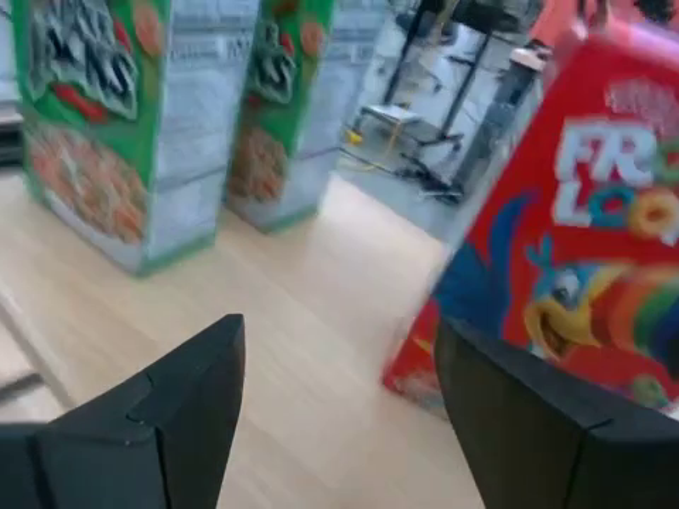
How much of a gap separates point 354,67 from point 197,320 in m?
0.123

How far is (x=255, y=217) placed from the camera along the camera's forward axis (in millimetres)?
214

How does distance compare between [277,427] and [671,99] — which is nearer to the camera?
[671,99]

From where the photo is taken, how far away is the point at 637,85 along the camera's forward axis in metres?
0.105

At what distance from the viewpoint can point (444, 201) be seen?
2629mm

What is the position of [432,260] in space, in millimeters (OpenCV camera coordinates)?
(47, 3, 242)

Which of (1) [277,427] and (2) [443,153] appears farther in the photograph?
(2) [443,153]

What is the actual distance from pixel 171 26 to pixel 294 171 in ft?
0.295

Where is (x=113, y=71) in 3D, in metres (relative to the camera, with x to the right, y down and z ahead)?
(-0.067, -0.055, 0.130)

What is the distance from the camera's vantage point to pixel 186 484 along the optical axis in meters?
0.066

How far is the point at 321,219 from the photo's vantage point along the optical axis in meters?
0.240

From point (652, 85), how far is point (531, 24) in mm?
3419

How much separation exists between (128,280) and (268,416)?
0.074 m

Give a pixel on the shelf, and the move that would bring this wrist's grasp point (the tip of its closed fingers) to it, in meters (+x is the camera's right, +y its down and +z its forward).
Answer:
(265, 283), offset (-0.032, -0.007, 0.078)

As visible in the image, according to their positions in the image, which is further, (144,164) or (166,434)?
(144,164)

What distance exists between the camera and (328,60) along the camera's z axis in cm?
17.7

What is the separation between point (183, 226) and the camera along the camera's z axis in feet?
0.558

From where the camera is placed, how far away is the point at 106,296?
15.5 centimetres
